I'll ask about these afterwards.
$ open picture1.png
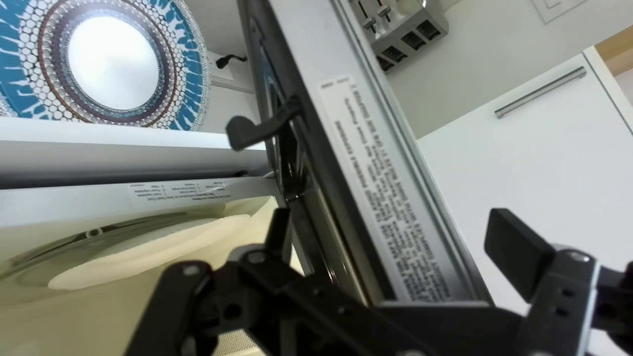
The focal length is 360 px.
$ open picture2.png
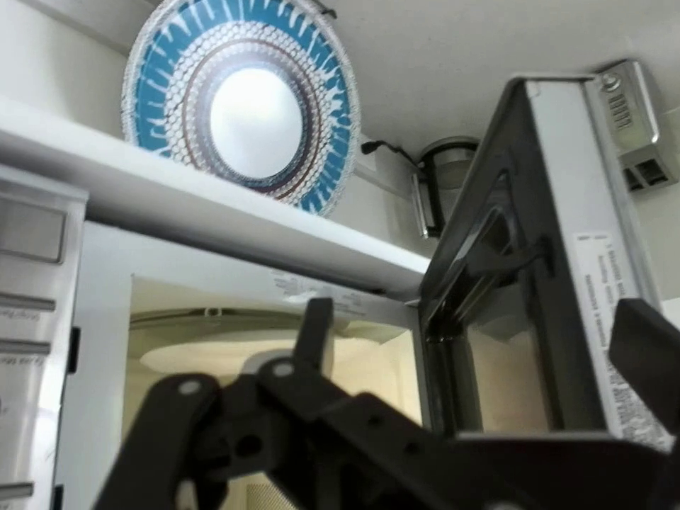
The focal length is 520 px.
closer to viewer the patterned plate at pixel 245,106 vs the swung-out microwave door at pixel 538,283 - the swung-out microwave door
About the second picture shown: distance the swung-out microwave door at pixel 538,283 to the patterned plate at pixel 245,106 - 691 mm
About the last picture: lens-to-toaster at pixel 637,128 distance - 912 mm
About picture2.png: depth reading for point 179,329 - 433 mm
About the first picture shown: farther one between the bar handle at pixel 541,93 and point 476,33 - point 476,33
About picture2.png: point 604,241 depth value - 196 mm
